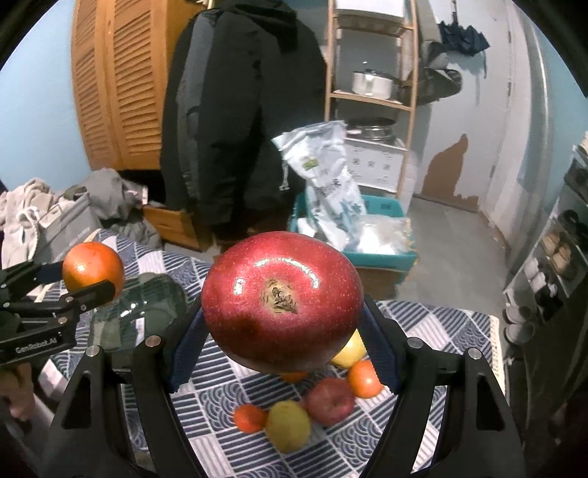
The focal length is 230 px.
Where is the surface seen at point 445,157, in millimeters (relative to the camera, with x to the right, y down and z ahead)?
(1131, -566, 1223)

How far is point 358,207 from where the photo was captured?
2.178ft

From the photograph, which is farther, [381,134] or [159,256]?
[381,134]

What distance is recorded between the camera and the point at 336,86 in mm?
796

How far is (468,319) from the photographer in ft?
1.076

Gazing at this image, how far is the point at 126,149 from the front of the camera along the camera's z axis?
762 millimetres

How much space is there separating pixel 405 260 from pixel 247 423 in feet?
1.674

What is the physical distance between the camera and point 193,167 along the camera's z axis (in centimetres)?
61.7

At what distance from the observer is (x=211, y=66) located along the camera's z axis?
1.494ft

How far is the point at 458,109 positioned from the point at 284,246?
1.680 metres

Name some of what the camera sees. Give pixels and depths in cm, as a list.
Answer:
- yellow-green fruit [289,427]: 20.7 cm
- tangerine [250,417]: 22.6 cm
- smaller red apple [331,401]: 23.4 cm
- pale yellow fruit [351,353]: 29.4 cm

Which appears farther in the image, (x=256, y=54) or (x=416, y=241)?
(x=416, y=241)

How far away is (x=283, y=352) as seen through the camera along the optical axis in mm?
74

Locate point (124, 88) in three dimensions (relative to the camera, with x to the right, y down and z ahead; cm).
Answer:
(-63.0, -58.9, 57.7)

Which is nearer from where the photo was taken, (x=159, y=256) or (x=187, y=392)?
(x=187, y=392)

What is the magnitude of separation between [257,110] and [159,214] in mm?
698

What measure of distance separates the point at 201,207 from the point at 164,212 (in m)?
0.397

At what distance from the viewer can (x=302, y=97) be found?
0.585 m
